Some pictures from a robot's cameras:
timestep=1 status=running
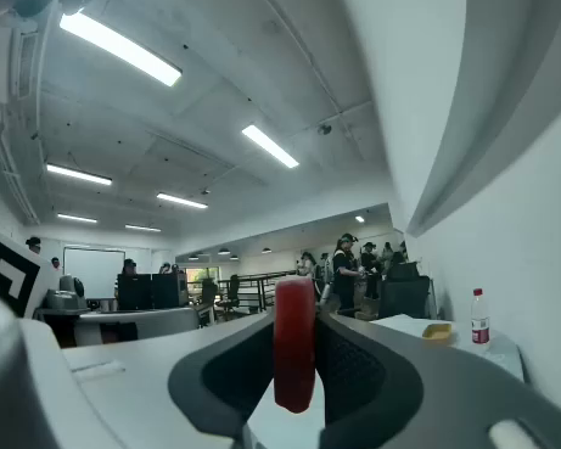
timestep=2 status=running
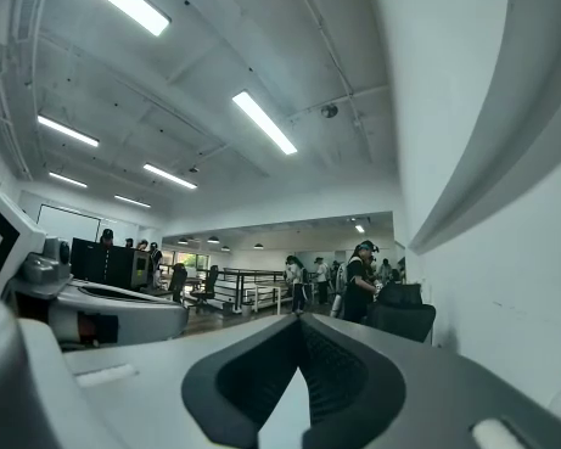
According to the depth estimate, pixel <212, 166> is 4.34 meters from the camera.
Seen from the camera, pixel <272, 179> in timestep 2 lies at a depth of 4.25 meters.
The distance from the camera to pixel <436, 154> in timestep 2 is 0.64 meters.
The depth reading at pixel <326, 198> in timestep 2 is 3.39 meters.
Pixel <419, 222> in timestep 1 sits 1.85 meters from the camera.
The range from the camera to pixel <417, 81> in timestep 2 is 0.63 meters.
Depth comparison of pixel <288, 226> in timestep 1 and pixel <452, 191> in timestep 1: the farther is pixel <288, 226> in timestep 1.
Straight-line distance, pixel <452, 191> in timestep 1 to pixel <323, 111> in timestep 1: 2.12 meters.
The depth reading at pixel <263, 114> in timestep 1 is 2.51 meters.
